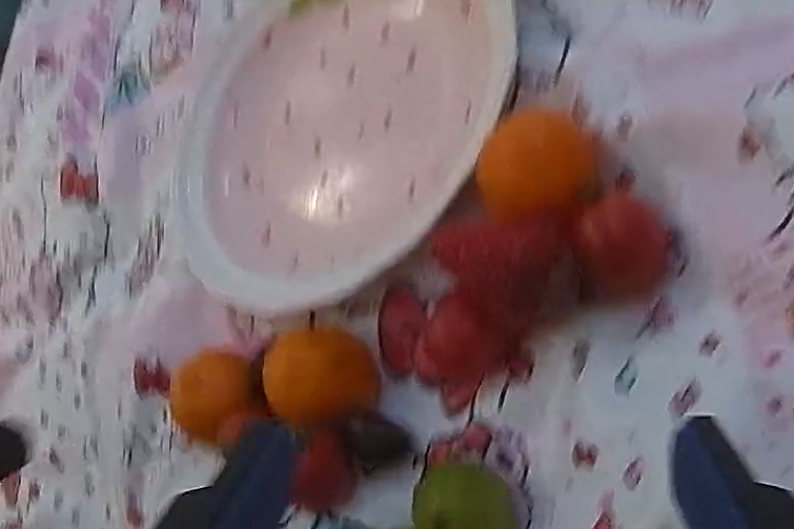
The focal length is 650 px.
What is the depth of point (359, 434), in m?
0.216
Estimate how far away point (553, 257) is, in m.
0.188
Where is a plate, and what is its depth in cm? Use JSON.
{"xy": [348, 108], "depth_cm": 30.4}
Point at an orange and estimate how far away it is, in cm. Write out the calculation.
Pixel: (535, 165)
Endpoints: (476, 169), (595, 152)
Size in pixels = √((595 − 476)² + (169 − 152)²) = 120 px
Real size ≈ 4.0 cm
Depth = focal length × real size ÷ size in pixels = 650 × 4.0 ÷ 120 = 21.7 cm
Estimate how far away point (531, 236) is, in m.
0.190
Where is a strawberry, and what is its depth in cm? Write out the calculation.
Pixel: (500, 265)
Endpoints: (496, 220), (503, 331)
Size in pixels = √((503 − 496)² + (331 − 220)²) = 111 px
Real size ≈ 3.4 cm
Depth = focal length × real size ÷ size in pixels = 650 × 3.4 ÷ 111 = 19.9 cm
